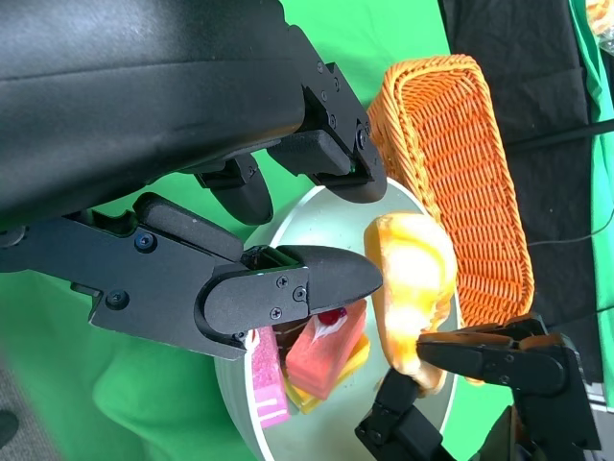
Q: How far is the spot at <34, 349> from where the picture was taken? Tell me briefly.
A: 19.7 centimeters from the camera.
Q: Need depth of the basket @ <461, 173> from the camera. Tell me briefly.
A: 44.9 centimeters, roughly.
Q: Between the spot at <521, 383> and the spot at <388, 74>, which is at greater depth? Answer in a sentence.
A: That's the spot at <388, 74>.
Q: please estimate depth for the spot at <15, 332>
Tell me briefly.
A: 19.3 centimeters.
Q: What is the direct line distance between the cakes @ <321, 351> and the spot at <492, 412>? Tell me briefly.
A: 39.6 centimeters or so.
